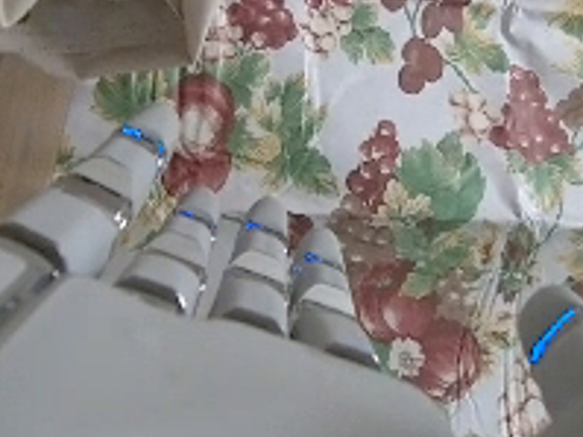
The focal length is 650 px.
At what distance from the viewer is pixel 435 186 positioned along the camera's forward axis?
0.54 metres

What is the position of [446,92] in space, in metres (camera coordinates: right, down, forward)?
(0.142, -0.106, 0.566)

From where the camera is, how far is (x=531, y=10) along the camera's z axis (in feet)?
1.92

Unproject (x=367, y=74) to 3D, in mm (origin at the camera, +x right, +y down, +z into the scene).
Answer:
(69, -117, 555)

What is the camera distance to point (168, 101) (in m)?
0.53

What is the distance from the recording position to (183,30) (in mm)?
315

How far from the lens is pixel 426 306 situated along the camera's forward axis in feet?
1.86

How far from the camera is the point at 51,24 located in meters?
0.31

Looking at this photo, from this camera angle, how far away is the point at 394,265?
55.9 cm

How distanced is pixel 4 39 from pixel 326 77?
0.30m

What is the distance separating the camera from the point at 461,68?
57.5cm

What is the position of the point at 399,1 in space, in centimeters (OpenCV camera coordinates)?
(10.1, -18.3, 57.1)

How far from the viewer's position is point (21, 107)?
0.42 m
